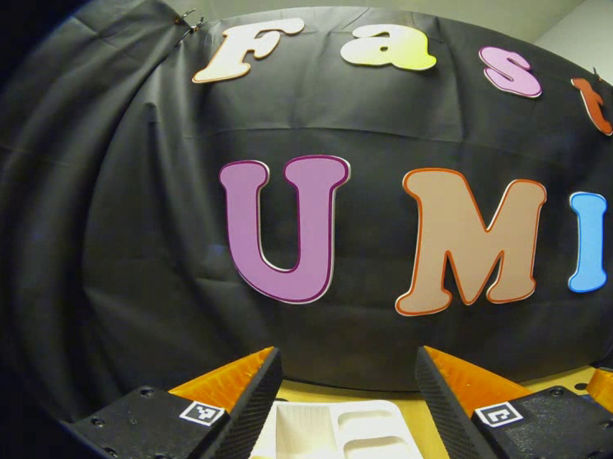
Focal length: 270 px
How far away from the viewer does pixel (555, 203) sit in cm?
38.4 centimetres
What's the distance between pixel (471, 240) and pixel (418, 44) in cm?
53.2 centimetres
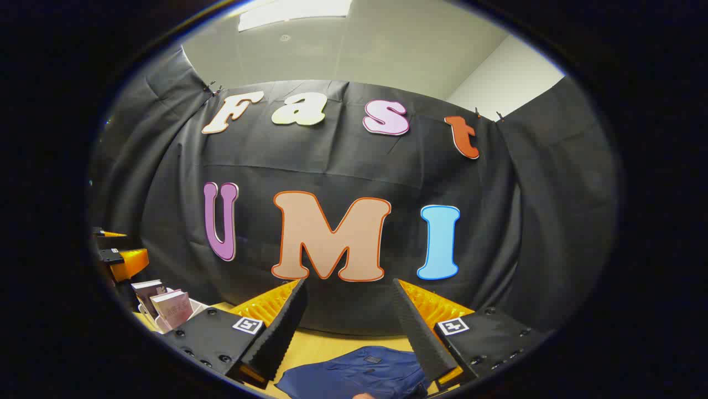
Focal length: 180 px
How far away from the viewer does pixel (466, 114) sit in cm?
70.8 centimetres
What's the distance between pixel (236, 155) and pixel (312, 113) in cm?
33.9 centimetres
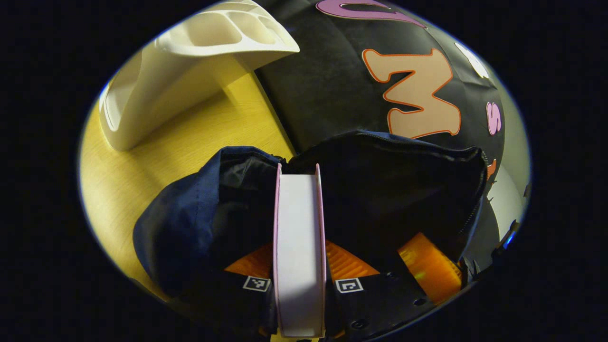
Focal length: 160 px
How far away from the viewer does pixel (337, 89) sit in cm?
33.5 centimetres
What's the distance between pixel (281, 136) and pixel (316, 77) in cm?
23.5 centimetres
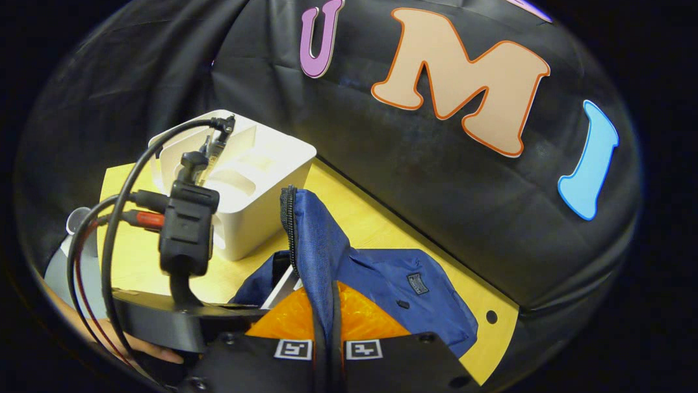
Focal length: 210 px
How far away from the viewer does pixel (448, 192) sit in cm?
45.7 centimetres
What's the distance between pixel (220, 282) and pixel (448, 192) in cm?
52.7 centimetres
